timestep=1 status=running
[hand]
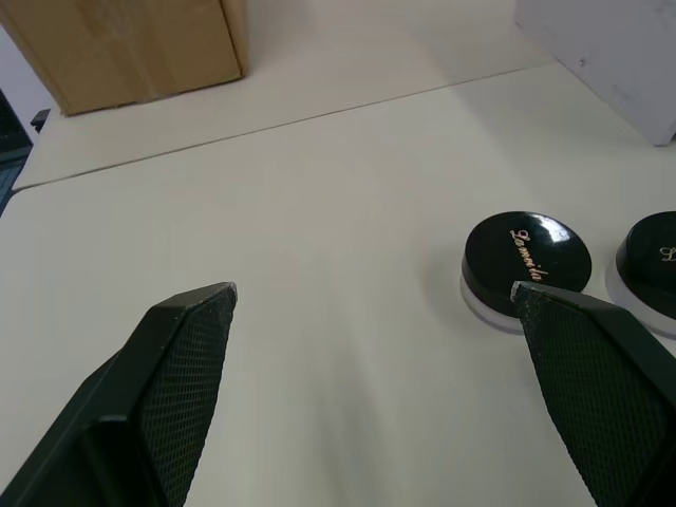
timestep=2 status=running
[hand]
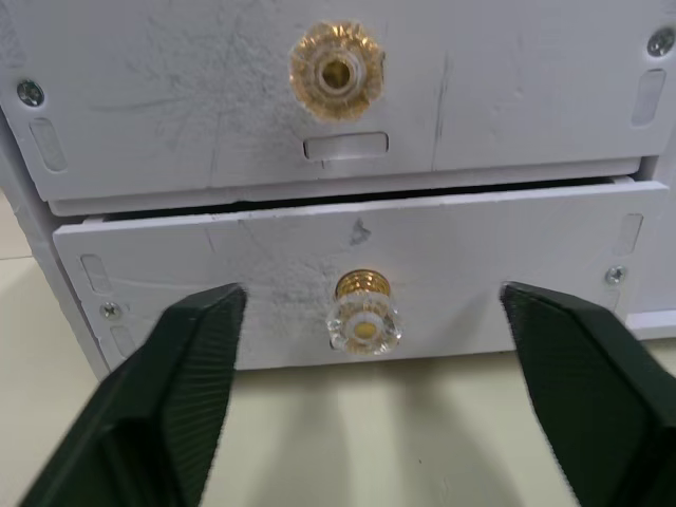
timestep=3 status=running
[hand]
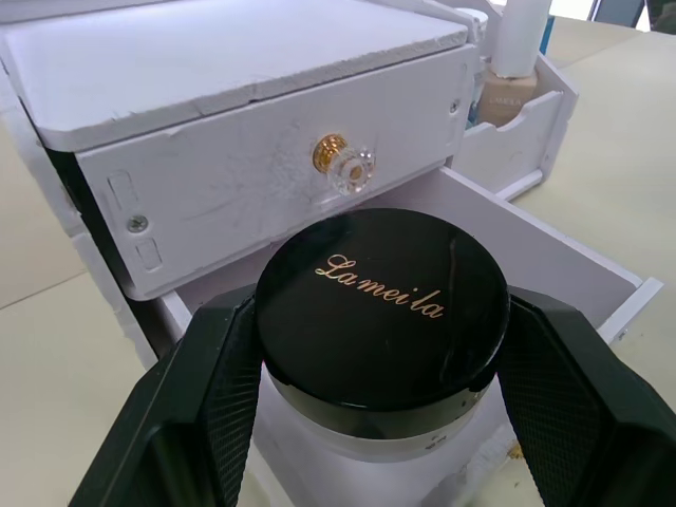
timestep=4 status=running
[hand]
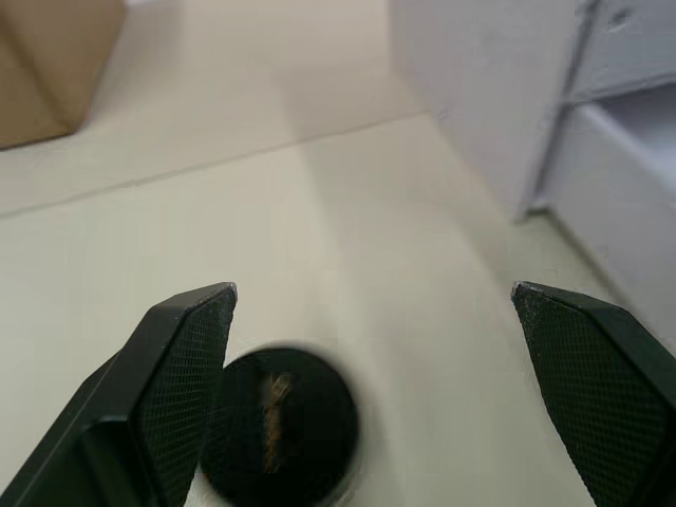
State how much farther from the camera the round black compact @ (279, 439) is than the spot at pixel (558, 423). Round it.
About 4cm
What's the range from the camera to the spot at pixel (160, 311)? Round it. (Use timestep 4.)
About 7cm
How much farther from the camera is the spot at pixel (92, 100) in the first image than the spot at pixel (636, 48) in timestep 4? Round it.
21cm
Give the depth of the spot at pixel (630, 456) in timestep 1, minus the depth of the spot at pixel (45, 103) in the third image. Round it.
-5cm
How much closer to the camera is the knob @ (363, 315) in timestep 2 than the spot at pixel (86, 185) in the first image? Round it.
21cm
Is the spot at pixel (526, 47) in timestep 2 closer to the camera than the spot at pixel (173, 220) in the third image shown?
Yes
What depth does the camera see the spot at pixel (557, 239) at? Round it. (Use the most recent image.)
About 19cm
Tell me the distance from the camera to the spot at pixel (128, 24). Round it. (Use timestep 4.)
About 45cm
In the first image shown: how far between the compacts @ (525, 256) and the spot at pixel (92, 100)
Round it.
About 35cm
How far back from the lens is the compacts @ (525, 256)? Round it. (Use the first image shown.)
About 18cm
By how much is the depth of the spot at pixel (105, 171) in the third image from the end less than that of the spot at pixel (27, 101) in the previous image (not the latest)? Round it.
2cm
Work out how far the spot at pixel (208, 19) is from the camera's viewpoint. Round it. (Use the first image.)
About 31cm
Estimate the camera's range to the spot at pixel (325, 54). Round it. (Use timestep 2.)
About 8cm
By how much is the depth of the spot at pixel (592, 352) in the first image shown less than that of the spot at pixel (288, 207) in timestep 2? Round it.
3cm
